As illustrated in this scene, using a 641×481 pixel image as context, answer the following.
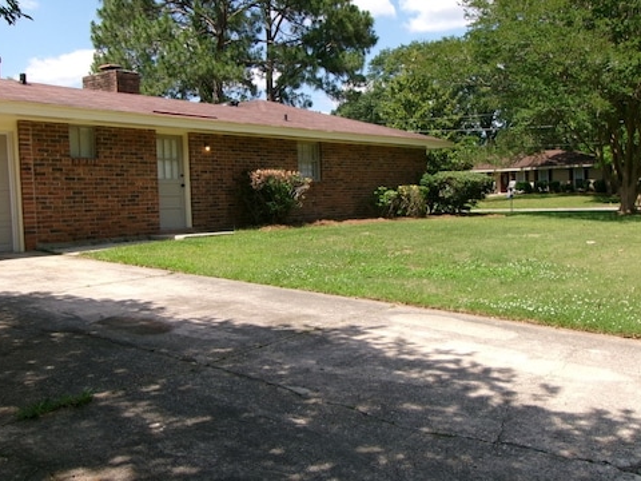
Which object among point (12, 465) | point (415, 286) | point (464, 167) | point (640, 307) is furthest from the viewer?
point (464, 167)

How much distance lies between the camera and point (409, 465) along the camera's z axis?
2.98 m

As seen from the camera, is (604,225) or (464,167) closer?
(604,225)

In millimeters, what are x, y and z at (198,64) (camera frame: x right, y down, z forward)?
(-5786, -8317, 29491)

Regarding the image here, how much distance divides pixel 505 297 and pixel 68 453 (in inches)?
199

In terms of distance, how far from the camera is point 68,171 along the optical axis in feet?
38.5

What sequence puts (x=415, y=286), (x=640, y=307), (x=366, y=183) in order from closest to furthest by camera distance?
(x=640, y=307) < (x=415, y=286) < (x=366, y=183)

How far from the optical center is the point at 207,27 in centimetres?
3304

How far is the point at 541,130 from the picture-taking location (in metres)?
25.5

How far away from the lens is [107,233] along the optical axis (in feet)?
40.9

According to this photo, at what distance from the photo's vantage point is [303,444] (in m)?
3.20

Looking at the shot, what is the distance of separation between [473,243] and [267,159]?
6.63 m

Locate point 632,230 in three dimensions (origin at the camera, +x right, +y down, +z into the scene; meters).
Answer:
(7.05, -0.23, 14.01)

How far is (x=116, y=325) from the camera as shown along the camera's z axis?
5657 millimetres

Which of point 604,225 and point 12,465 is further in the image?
point 604,225

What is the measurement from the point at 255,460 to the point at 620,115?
1934 cm

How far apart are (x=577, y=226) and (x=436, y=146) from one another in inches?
288

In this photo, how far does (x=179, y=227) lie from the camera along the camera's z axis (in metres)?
14.4

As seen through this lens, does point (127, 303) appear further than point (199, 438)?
Yes

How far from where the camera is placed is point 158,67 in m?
29.6

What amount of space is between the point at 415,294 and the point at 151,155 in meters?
8.14

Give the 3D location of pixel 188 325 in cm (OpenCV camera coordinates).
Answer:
(-120, 78, 570)

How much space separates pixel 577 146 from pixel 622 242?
16.9 metres
